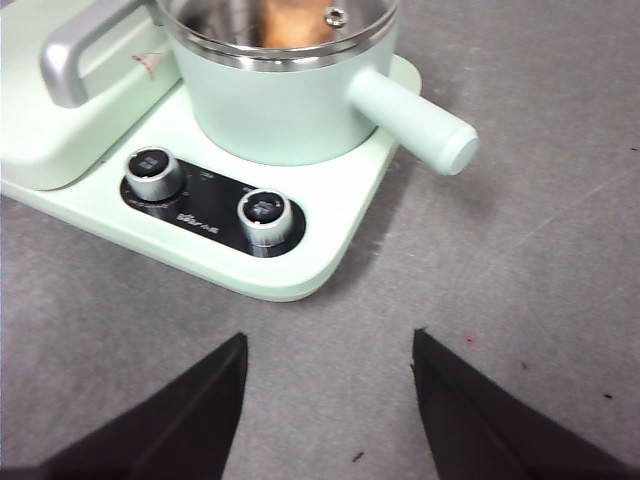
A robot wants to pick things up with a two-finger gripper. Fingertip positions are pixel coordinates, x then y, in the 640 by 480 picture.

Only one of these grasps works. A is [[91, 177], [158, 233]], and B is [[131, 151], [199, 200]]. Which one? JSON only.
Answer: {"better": "B", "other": "misses"}

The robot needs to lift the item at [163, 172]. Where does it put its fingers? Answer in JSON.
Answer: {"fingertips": [[118, 153], [195, 211]]}

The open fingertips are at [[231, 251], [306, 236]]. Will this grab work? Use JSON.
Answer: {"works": false, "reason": "slips"}

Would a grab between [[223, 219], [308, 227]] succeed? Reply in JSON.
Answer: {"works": true}

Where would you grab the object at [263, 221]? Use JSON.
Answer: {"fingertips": [[224, 229], [308, 216]]}

